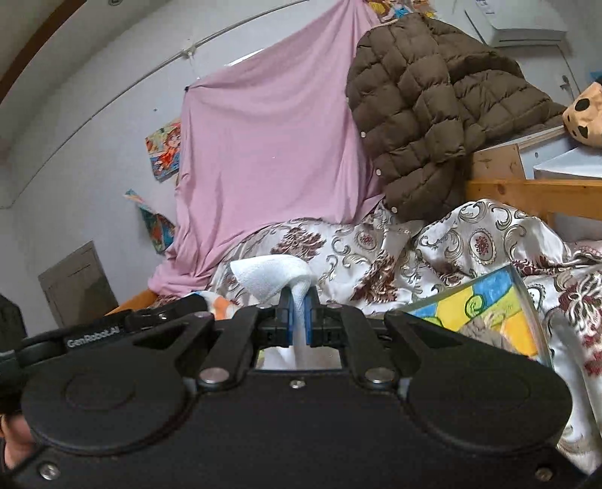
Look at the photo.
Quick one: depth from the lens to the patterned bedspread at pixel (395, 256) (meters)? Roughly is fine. roughly 0.69 m
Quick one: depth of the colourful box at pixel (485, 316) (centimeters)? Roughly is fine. roughly 34 cm
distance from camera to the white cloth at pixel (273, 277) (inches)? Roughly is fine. roughly 5 in
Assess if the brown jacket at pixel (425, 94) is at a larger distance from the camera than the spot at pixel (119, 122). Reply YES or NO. NO
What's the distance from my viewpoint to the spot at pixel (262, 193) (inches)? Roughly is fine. roughly 48 in
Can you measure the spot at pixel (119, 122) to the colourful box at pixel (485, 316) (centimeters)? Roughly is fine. roughly 207 cm
